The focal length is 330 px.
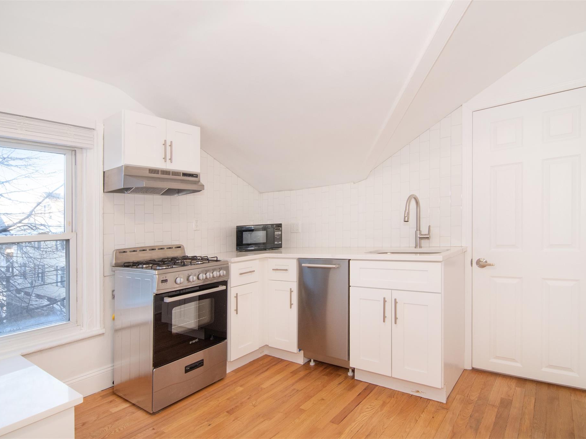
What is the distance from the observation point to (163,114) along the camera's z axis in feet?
8.87

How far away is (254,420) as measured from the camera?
1931mm

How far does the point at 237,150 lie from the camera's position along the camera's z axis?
3081 millimetres

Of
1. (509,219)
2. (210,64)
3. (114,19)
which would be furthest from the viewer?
(509,219)

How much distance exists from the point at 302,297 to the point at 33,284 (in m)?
1.88

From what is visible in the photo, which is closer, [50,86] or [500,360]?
[50,86]

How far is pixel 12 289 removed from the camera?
80.3 inches

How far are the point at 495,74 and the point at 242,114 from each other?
1940 mm

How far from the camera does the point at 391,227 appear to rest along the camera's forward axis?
2976mm

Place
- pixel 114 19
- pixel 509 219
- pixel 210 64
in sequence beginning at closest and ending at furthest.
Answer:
pixel 114 19, pixel 210 64, pixel 509 219

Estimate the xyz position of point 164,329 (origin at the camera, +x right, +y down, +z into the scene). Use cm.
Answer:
(-82, 69, 205)

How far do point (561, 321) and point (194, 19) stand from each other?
3055 millimetres

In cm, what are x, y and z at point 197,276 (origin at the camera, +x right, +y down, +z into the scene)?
(-66, 39, 223)

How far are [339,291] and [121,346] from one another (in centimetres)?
160

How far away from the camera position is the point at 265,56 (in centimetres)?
199

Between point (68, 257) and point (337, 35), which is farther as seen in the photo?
point (68, 257)

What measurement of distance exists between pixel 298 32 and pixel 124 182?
1449mm

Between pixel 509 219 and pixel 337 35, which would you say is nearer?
pixel 337 35

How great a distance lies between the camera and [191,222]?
3010mm

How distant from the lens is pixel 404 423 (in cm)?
187

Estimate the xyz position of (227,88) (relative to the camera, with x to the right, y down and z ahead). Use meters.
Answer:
(-0.46, -0.92, 2.29)

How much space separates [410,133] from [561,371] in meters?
2.06

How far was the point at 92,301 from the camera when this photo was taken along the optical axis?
2.31 meters
